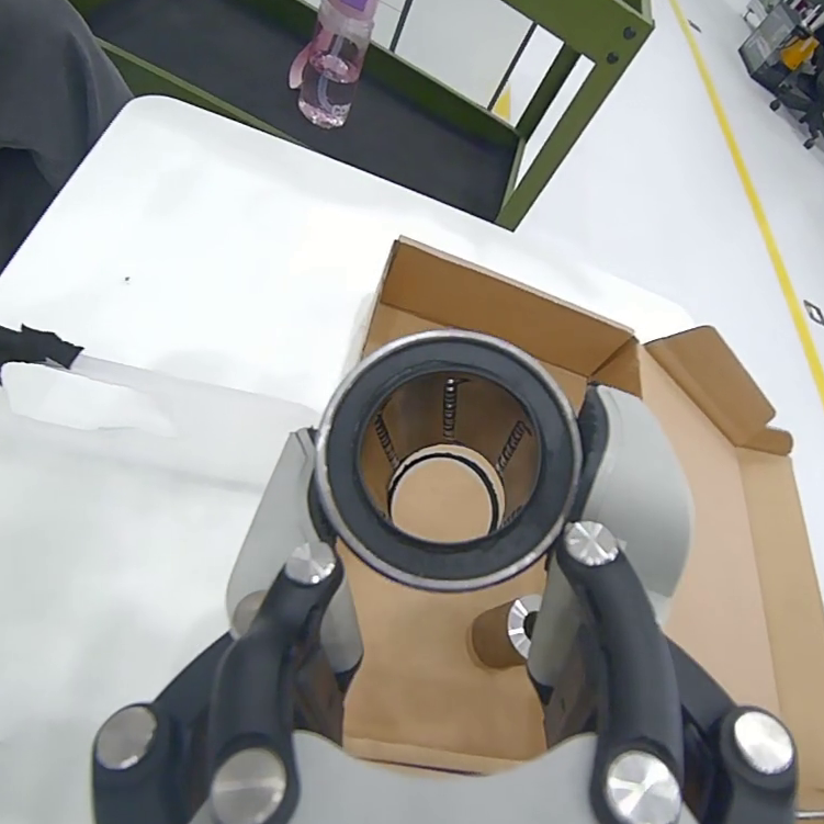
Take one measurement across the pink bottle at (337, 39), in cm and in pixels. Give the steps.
True span ≈ 7.3 cm
Edges: (313, 32), (366, 47)
Span in the image = √((366 - 313)² + (47 - 32)²) = 55 px
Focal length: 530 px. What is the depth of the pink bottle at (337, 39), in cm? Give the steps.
Depth = focal length × true span / span in the image = 530 × 7.3 / 55 = 70.3 cm
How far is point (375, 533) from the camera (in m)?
0.103
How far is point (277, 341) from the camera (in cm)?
38.5
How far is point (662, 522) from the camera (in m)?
0.098
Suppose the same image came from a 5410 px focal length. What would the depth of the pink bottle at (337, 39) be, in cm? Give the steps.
Depth = focal length × true span / span in the image = 5410 × 7.3 / 55 = 718.1 cm
